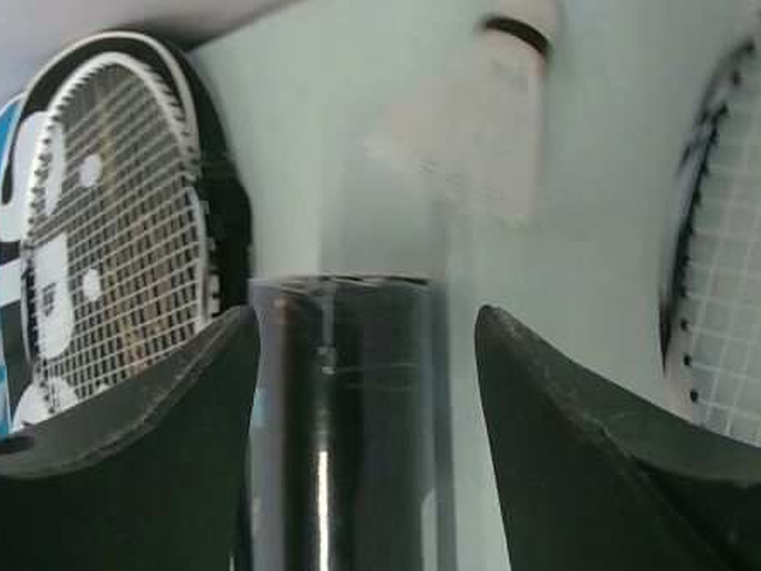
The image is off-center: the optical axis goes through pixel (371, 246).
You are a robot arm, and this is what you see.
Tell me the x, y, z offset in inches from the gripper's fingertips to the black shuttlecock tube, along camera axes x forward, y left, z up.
(2.7, 0.3, -2.4)
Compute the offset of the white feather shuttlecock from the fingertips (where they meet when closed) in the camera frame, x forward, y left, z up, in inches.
(4.3, -1.5, 2.4)
